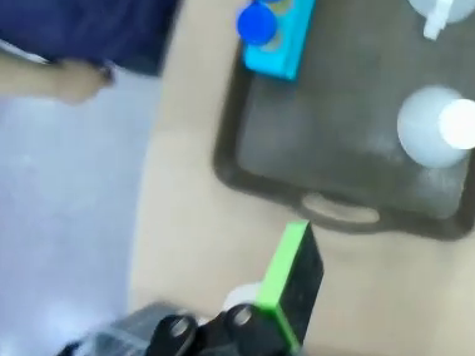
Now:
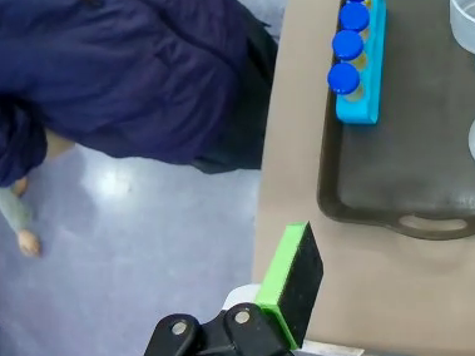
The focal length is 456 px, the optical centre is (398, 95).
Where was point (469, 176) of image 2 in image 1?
[391, 161]
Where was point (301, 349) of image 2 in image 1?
hidden
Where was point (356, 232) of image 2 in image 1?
[250, 202]
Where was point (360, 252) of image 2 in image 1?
[251, 225]
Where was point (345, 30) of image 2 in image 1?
out of view
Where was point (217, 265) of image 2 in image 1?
[117, 173]
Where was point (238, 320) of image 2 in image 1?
on the gripper
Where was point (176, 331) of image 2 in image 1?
on the gripper
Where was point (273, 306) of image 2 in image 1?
on the gripper
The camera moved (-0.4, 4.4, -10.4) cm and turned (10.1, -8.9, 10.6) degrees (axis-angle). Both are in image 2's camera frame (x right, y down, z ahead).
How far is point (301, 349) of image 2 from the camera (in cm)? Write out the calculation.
In image 1: hidden, so can't triangulate
Depth by eye ≈ 47.7 cm
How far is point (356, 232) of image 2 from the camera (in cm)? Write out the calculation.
In image 1: (250, 202)
Lens distortion: too large to triangulate
Depth by eye ≈ 56.0 cm
